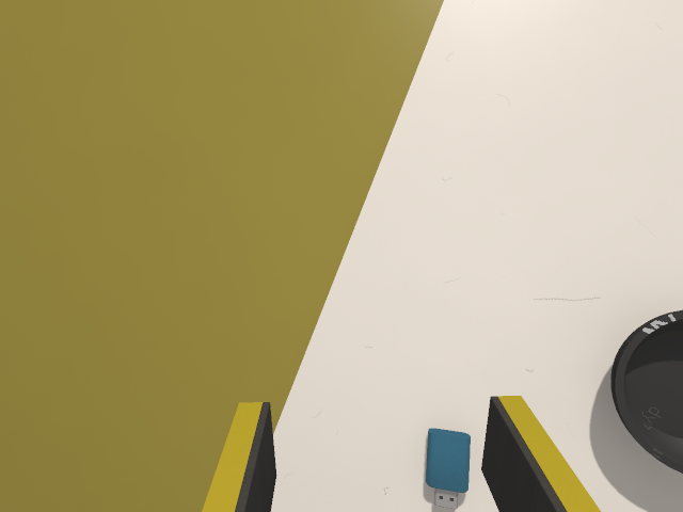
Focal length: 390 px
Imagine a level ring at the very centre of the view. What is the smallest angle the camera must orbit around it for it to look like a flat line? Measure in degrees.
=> 77°
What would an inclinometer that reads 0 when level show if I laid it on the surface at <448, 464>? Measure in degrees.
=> 0°
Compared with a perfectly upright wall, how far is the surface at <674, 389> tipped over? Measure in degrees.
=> 90°
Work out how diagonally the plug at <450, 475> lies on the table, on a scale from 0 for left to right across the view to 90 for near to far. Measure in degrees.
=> 86°
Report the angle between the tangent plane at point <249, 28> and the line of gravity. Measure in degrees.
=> 90°
